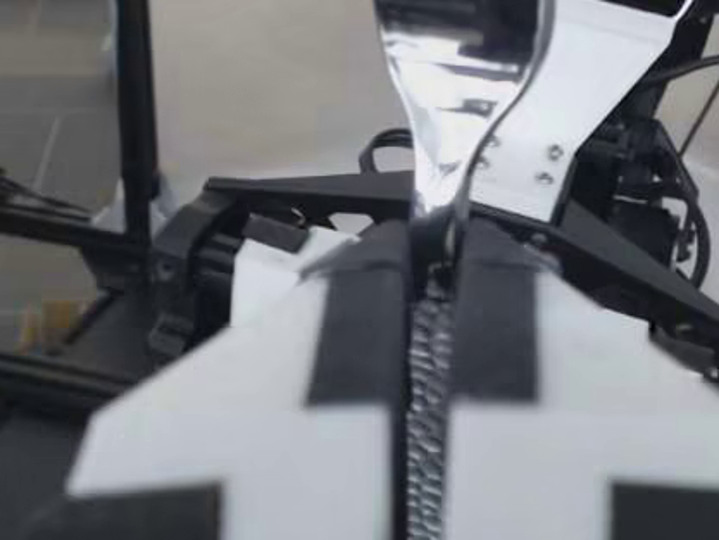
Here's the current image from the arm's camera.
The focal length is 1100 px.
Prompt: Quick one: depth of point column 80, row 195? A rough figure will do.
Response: 244 cm.

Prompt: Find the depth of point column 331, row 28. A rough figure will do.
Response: 77 cm.

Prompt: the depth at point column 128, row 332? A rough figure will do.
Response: 72 cm.

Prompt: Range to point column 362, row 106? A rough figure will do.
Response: 81 cm.

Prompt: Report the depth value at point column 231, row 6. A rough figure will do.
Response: 75 cm.

